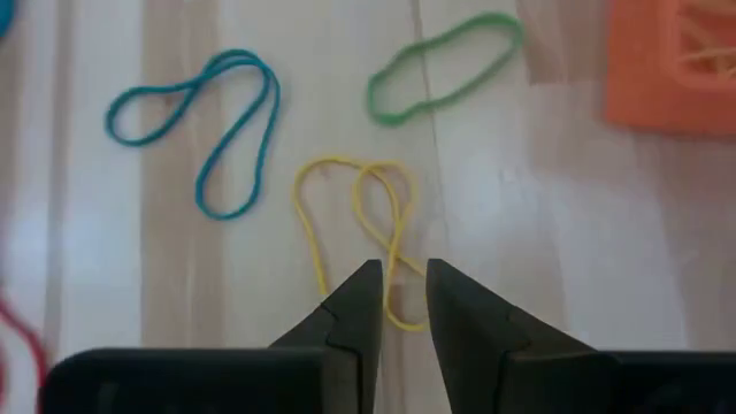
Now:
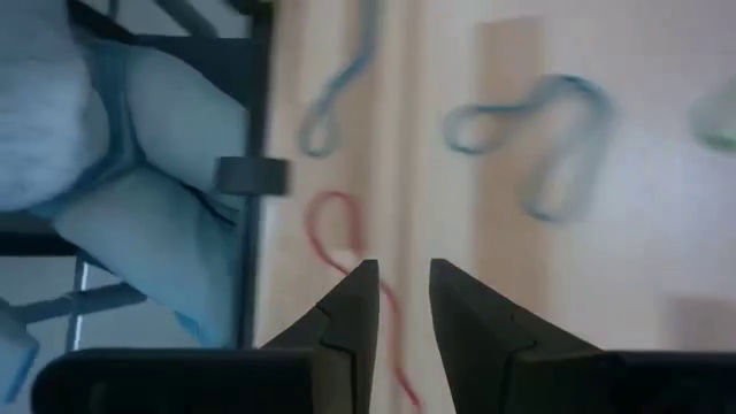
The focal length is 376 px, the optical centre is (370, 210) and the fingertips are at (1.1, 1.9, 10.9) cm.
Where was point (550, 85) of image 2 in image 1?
[220, 61]
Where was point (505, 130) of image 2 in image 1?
[173, 114]
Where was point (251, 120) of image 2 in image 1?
out of view
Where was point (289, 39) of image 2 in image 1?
out of view
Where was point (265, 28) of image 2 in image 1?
out of view
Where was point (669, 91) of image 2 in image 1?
[337, 66]
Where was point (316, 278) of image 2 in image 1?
out of view
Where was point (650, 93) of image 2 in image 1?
[319, 68]
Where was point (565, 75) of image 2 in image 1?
[235, 49]
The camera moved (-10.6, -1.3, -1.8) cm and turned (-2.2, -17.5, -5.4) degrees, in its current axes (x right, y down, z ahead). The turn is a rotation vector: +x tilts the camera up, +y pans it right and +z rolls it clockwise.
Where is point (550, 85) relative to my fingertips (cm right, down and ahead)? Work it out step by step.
Same point in image 1: (220, 61)
Lens distortion: small
Without the rotation = (220, 61) rotated by (2.2, 17.5, 5.4) degrees = (355, 47)
Parallax in x = 355 − 550 = -195 px
Pixels from centre = 355 − 370 = -15 px
Depth = (focal length × move right − pixels from centre × move ahead) ÷ parallax = (376 × (-10.6) − (-15) × (-1.8)) ÷ (-195) = (-3985.6 − 27) ÷ (-195) = -4012.6 ÷ (-195) = 20.6 cm
Right of the camera = (x − centre x) × depth ÷ focal length = (550 − 370) × 20.6 ÷ 376 = 9.9 cm
Down from the camera = (y − centre y) × depth ÷ focal length = (85 − 210) × 20.6 ÷ 376 = -6.8 cm
From the fingertips = (right, down, depth) − fingertips = (9.9, -6.8, 20.6) − (1.1, 1.9, 10.9) = (8.8, -8.7, 9.7) cm
Would closing now pinch that exact spot? no
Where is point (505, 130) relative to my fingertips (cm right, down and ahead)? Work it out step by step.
Same point in image 1: (173, 114)
Lens distortion: small
Without the rotation = (173, 114) rotated by (2.2, 17.5, 5.4) degrees = (311, 97)
Parallax in x = 311 − 505 = -194 px
Pixels from centre = 311 − 370 = -59 px
Depth = (focal length × move right − pixels from centre × move ahead) ÷ parallax = (376 × (-10.6) − (-59) × (-1.8)) ÷ (-194) = (-3985.6 − 106.2) ÷ (-194) = -4091.8 ÷ (-194) = 21.1 cm
Right of the camera = (x − centre x) × depth ÷ focal length = (505 − 370) × 21.1 ÷ 376 = 7.6 cm
Down from the camera = (y − centre y) × depth ÷ focal length = (130 − 210) × 21.1 ÷ 376 = -4.5 cm
From the fingertips = (right, down, depth) − fingertips = (7.6, -4.5, 21.1) − (1.1, 1.9, 10.9) = (6.5, -6.4, 10.2) cm
Would closing now pinch that exact spot? no
